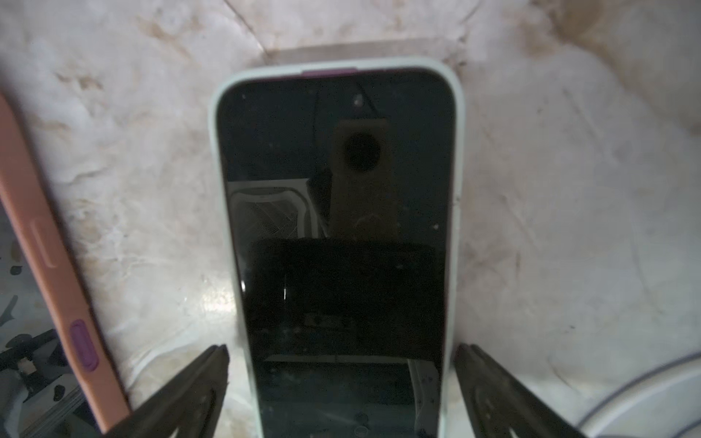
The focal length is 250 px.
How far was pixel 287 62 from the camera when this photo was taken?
7.9 centimetres

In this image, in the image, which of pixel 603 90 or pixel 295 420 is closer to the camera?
pixel 603 90

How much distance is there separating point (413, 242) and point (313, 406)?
7.2cm

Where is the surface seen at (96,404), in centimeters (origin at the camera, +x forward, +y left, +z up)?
(9.9, 10.0, -7.0)

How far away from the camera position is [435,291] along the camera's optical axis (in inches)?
3.19

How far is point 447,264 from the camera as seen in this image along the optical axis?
0.079 meters

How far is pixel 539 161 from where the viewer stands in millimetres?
81

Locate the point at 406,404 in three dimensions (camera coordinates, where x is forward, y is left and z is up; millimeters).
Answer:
(92, -23, -65)

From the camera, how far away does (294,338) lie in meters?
0.089

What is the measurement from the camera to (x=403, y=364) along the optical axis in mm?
88

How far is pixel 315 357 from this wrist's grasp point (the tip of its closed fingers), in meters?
0.013

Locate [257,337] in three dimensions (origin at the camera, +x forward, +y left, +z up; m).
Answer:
(0.090, 0.032, -0.041)

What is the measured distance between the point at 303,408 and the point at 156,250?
0.081 m

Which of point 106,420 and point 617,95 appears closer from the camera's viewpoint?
point 617,95

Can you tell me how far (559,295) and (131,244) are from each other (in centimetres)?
16.2

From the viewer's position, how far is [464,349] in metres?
0.093

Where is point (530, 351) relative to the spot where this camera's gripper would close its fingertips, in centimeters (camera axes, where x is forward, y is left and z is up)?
(0.1, -7.2, 0.2)

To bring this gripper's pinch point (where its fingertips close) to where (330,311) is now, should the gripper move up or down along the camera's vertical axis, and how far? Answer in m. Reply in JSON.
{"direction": "up", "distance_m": 0.020}

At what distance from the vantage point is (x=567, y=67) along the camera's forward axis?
0.075 meters

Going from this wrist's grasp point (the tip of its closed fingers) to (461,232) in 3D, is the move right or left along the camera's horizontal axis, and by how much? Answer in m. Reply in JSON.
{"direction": "right", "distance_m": 0.041}

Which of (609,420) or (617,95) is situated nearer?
(617,95)

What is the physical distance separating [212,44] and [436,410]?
14.2 centimetres

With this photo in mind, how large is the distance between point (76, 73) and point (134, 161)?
0.031 m

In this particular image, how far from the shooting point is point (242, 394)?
108 millimetres

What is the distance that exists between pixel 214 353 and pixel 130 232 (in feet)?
0.177
